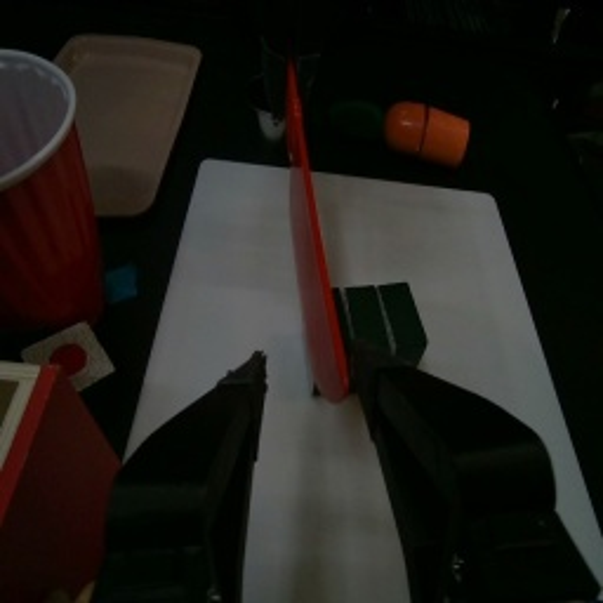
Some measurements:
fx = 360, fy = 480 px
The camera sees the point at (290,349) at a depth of 23.4 centimetres.
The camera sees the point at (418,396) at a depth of 9.5 centimetres.
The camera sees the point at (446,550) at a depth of 7.9 centimetres.
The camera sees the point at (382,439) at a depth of 11.9 centimetres.
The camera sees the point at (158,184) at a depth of 29.5 centimetres.
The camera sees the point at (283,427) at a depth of 20.9 centimetres.
